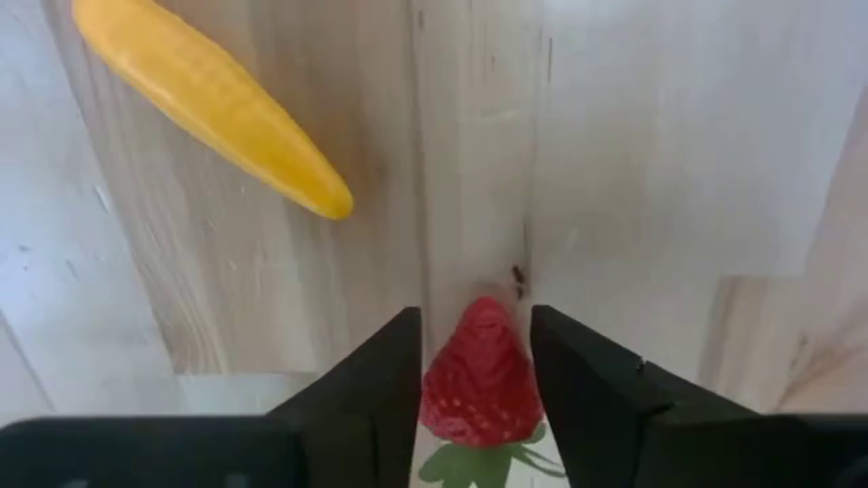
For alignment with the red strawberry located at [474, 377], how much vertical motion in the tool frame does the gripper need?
0.8 centimetres down
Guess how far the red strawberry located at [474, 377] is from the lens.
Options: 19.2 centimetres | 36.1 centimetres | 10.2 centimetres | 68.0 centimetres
10.2 centimetres
